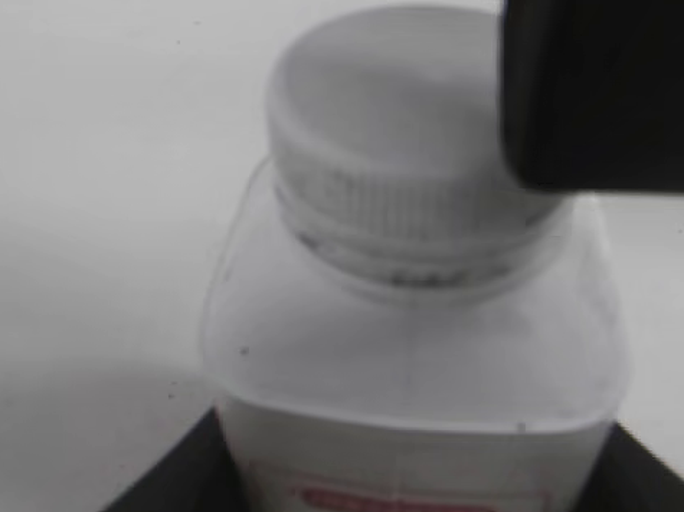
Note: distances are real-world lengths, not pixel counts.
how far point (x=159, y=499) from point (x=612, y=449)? 6 centimeters.
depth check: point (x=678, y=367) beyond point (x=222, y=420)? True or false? True.
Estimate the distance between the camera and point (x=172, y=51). 28 centimeters.
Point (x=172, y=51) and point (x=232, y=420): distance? 21 centimeters.
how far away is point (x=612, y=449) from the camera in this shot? 9 centimeters.
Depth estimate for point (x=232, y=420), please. 10 centimeters.
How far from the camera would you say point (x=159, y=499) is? 9 centimeters.
